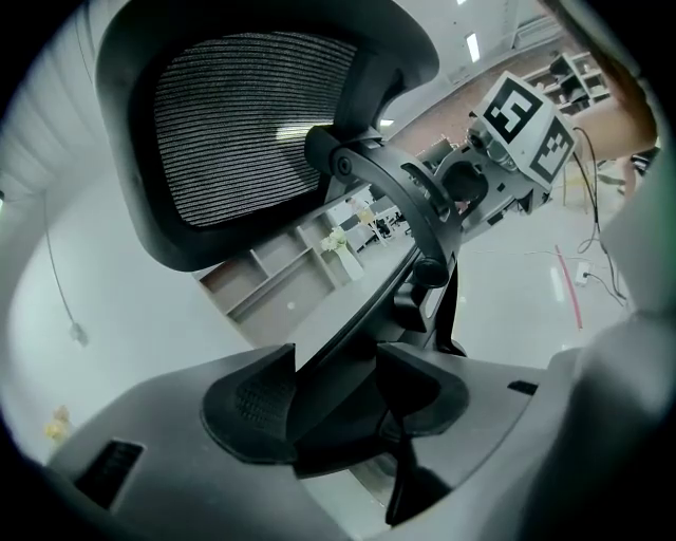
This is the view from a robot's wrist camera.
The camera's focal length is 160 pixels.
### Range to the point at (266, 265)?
87.1 centimetres

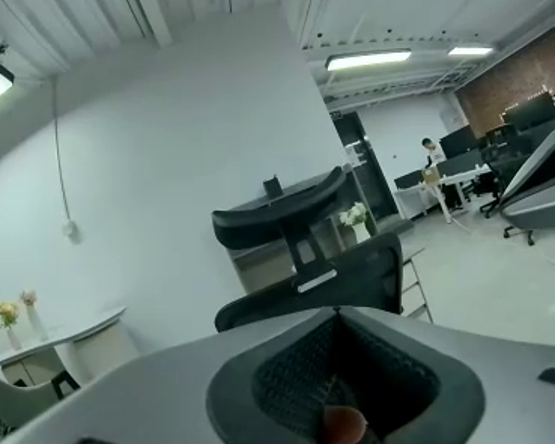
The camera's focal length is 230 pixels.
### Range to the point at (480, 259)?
160.7 centimetres

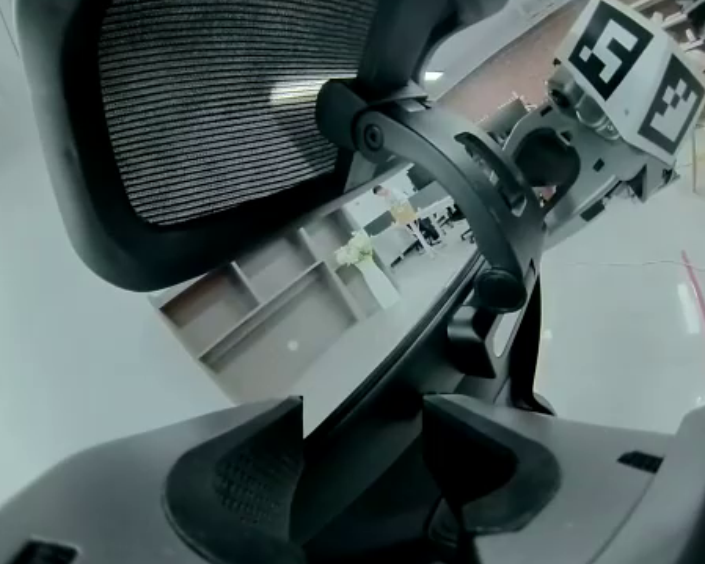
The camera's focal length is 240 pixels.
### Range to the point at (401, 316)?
89.1 centimetres

